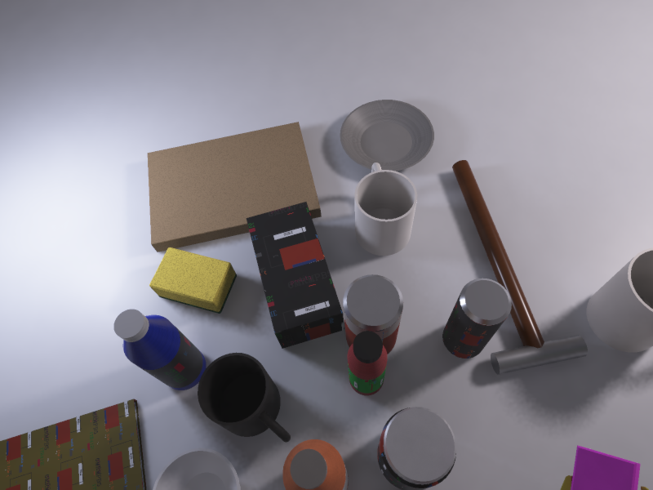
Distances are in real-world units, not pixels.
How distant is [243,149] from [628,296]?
561 mm

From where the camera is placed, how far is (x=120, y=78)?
2.951ft

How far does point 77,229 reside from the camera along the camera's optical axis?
744 mm

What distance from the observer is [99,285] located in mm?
694

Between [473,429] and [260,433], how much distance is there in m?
0.253

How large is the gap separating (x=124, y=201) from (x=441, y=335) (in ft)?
1.711

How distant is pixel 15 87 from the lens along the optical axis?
2.971 ft

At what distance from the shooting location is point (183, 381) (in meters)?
0.586

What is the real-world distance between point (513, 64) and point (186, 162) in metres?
0.588

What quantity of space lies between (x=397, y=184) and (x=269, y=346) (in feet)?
0.911

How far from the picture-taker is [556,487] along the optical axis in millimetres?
538

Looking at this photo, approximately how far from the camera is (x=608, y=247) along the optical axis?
2.209 feet

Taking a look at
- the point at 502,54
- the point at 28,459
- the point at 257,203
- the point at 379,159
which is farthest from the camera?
the point at 502,54

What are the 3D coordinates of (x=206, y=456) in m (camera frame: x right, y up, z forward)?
(-0.138, -0.243, 0.556)

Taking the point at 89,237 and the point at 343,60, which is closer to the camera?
the point at 89,237

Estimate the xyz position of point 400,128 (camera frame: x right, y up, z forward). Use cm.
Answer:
(12.1, 19.1, 79.5)

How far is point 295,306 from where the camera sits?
0.593m

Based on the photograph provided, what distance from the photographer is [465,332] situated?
0.536 metres

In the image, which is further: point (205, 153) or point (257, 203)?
point (205, 153)

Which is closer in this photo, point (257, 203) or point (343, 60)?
point (257, 203)

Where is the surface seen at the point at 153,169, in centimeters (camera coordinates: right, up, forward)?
(-27.2, 11.8, 75.9)

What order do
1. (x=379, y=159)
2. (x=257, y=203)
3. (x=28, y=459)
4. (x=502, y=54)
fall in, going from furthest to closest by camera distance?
(x=502, y=54) → (x=379, y=159) → (x=257, y=203) → (x=28, y=459)

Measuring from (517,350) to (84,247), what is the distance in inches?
24.60
